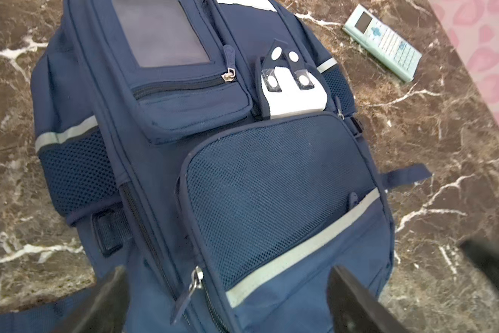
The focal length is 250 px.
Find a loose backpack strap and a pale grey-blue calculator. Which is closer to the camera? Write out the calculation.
Loose backpack strap: at (2, 328), depth ≈ 22.2 cm
Pale grey-blue calculator: at (382, 42), depth ≈ 49.1 cm
Depths: 22.2 < 49.1
Closer to the camera: loose backpack strap
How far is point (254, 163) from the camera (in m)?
0.22
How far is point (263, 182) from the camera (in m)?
0.22
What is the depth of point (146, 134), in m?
0.19
